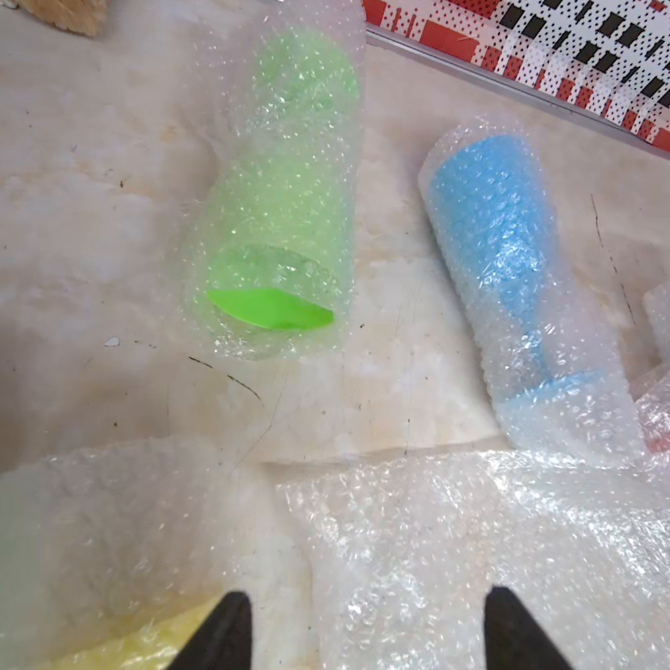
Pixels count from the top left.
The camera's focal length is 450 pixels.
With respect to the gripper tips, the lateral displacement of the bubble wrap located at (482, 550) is 3.0 inches right.
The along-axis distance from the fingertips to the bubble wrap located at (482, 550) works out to 5.7 inches.
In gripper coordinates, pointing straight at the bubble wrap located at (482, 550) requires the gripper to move down.
